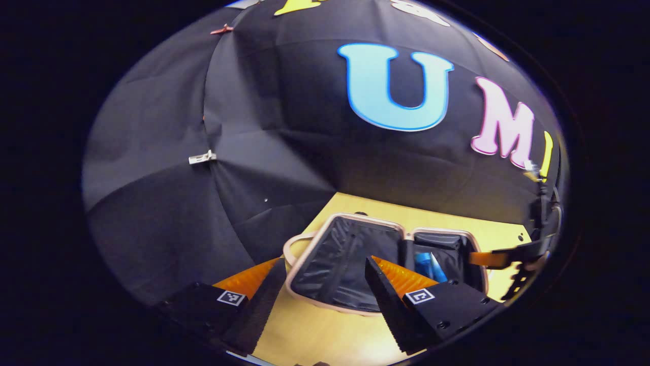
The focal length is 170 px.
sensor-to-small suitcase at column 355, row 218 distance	49 cm
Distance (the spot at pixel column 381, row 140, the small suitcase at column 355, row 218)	29 cm
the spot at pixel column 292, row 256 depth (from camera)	36 cm
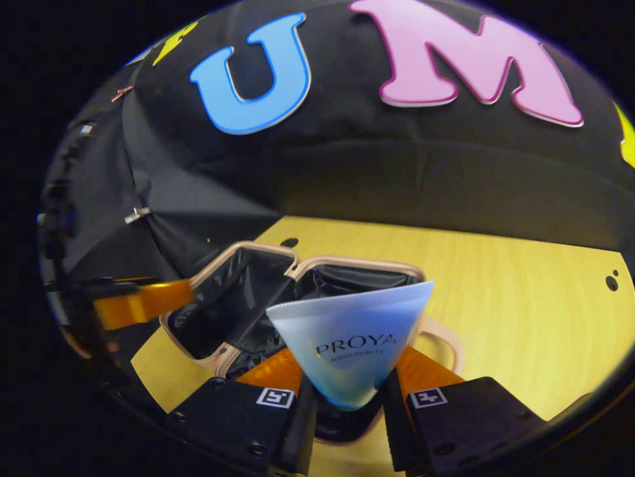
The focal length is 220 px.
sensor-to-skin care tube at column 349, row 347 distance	7 cm
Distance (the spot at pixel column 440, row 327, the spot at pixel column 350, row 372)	22 cm
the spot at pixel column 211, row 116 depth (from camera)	36 cm
